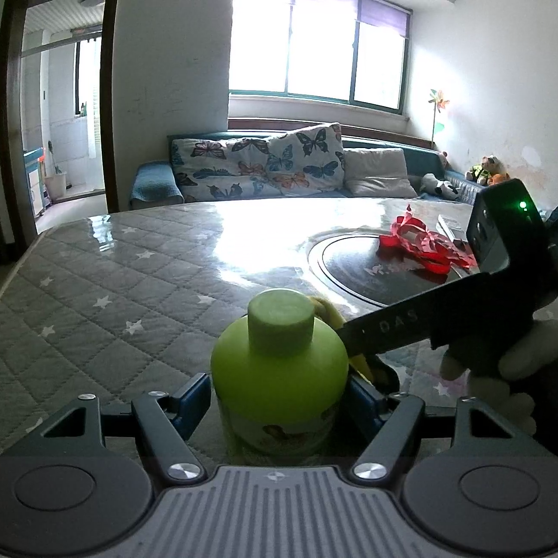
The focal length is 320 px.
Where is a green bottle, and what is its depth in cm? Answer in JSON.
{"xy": [279, 368], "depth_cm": 11.3}
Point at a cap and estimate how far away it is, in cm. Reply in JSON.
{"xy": [281, 321], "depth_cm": 11.0}
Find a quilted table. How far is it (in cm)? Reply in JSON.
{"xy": [95, 300], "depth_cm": 33.2}
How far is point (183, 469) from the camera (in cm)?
6.1
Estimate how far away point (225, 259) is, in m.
0.43
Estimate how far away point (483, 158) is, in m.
2.06
